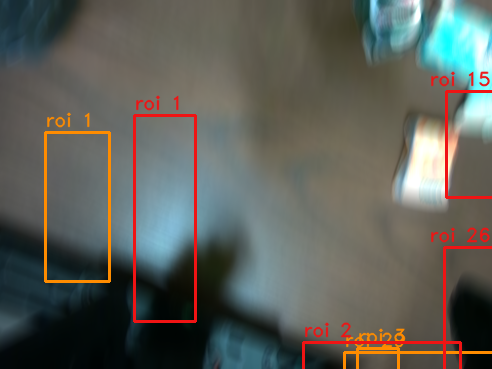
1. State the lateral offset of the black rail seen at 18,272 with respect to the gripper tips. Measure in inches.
9.6 in to the left
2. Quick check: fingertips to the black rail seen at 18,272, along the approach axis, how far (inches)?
6.4 in
